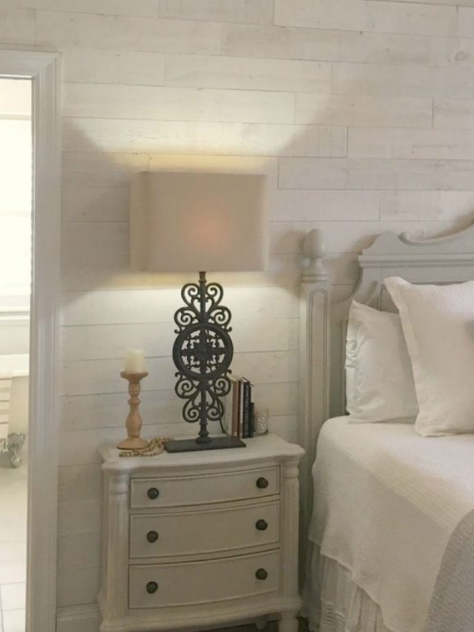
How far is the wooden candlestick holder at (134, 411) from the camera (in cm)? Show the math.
Edges: (133, 372), (133, 450)
Physical span ~ 25.1 cm
Apparent span = 450 - 372 = 78 px
Focal length ~ 1080 px
Distance = focal length * physical span / apparent span = 1080 * 25.1 / 78 = 347.5 cm
